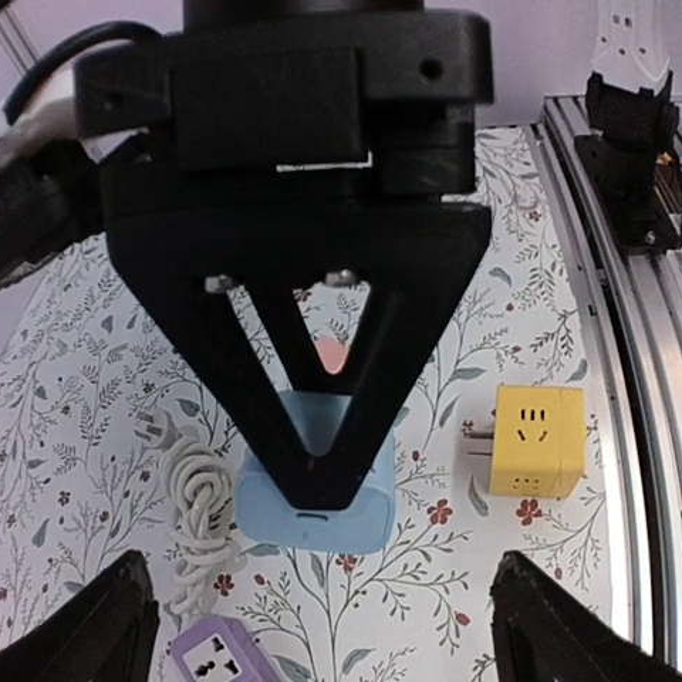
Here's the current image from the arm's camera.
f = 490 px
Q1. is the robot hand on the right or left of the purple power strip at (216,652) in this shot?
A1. Right

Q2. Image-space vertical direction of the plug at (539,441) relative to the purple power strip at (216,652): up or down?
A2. Up

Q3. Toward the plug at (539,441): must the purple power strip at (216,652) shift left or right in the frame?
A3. Right

